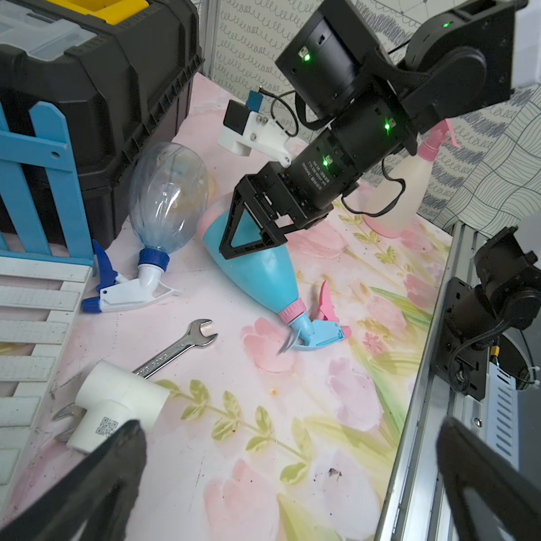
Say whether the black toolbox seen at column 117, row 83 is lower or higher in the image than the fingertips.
The black toolbox seen at column 117, row 83 is higher in the image.
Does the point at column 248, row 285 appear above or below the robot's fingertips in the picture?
In the picture, the point at column 248, row 285 is above the robot's fingertips.
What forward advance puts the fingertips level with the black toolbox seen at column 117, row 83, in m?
Around 0.260 metres forward.
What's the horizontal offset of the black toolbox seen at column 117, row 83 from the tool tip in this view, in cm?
For the black toolbox seen at column 117, row 83: 16.1 centimetres to the left.
